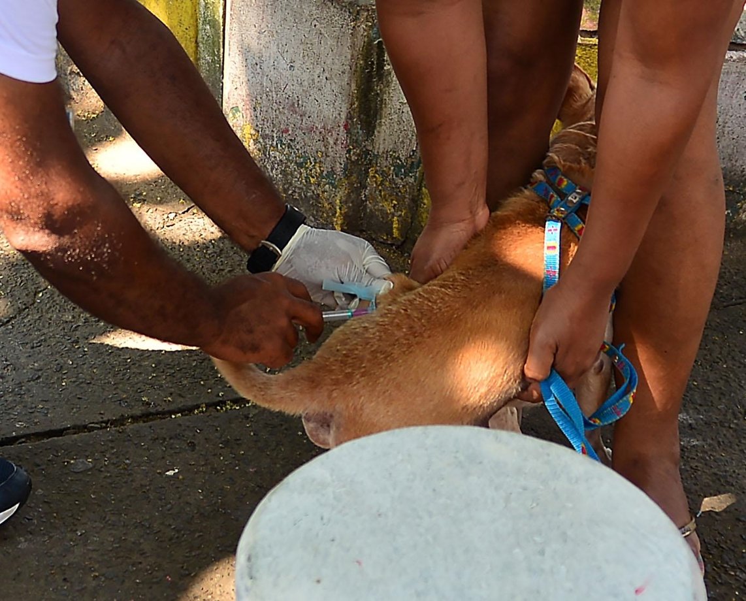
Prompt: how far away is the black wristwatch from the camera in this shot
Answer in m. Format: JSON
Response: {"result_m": 1.50}

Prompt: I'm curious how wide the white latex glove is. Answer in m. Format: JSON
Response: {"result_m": 0.08}

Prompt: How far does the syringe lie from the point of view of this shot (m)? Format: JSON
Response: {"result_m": 1.37}

